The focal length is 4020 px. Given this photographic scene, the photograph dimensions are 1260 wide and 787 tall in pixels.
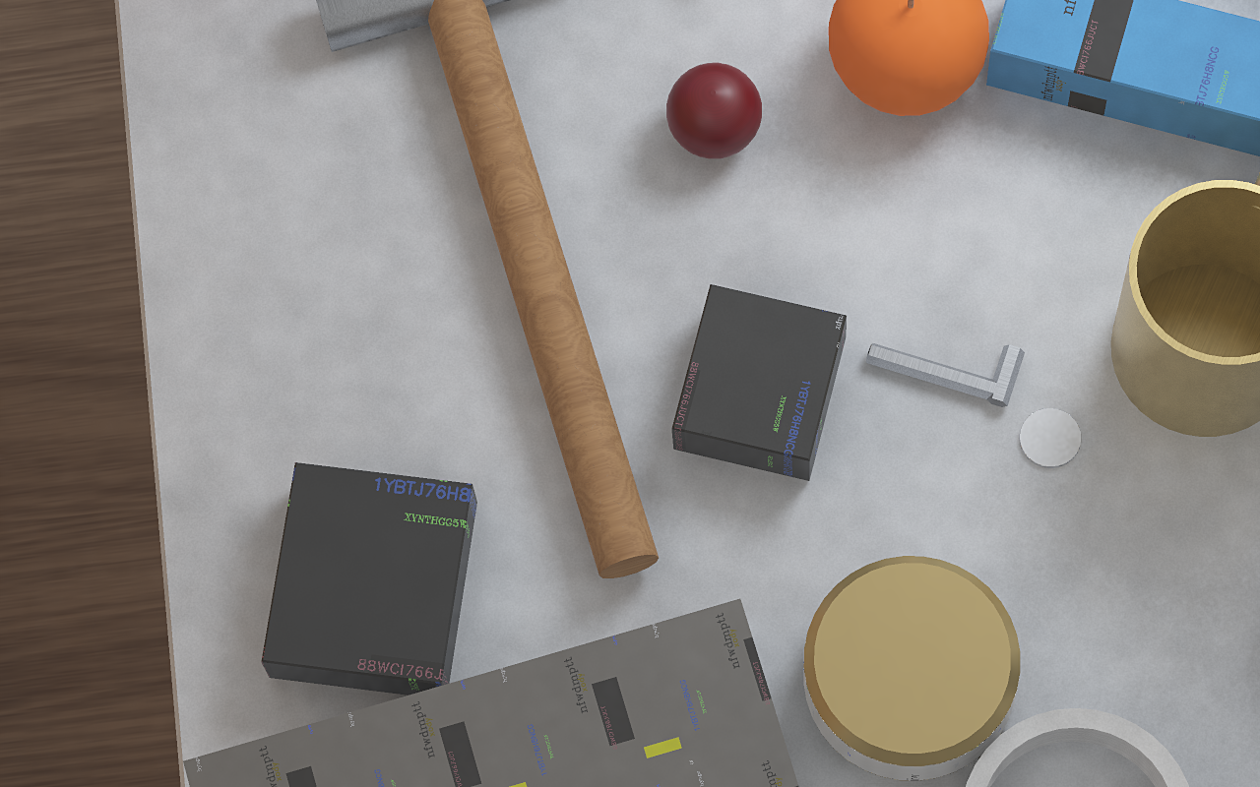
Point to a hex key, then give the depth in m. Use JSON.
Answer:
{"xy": [952, 375], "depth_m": 1.636}

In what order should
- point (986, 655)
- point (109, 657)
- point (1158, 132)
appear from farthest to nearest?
point (109, 657) → point (1158, 132) → point (986, 655)

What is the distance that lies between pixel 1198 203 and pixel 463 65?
312 mm

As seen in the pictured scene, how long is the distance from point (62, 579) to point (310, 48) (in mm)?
981

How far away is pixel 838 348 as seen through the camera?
1.62m

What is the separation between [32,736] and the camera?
8.474 feet

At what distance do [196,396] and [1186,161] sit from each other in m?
0.42

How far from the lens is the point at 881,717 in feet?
5.14

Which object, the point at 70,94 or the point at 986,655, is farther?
the point at 70,94

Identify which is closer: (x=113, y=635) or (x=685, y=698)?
(x=685, y=698)

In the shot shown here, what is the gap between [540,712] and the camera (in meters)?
1.57

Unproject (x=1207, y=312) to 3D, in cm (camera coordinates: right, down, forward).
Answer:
(23.6, -3.3, 164.4)

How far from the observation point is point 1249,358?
1.54 m

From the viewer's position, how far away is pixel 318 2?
1678 millimetres

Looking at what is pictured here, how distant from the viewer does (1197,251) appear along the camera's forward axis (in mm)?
1635

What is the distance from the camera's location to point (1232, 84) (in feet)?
5.37

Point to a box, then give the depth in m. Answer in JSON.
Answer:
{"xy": [759, 382], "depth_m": 1.616}

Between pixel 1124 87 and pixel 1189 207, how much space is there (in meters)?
0.08

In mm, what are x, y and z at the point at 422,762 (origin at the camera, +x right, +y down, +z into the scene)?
(-81, 144, 1570)
